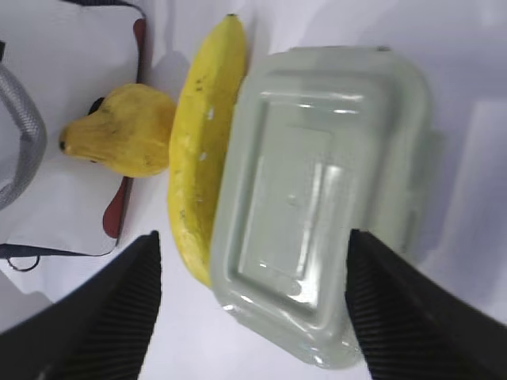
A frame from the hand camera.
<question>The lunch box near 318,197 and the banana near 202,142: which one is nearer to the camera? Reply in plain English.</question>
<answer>Between the banana near 202,142 and the lunch box near 318,197, the nearer to the camera turns out to be the lunch box.</answer>
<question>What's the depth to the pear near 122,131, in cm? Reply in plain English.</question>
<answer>The distance from the camera to the pear near 122,131 is 28.1 centimetres.</answer>
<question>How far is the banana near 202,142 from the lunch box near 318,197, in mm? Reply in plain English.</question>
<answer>The lunch box near 318,197 lies at a distance from the banana near 202,142 of about 117 millimetres.</answer>
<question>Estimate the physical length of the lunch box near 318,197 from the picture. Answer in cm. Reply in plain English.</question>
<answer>The object referred to as the lunch box near 318,197 is roughly 14.2 centimetres long.</answer>
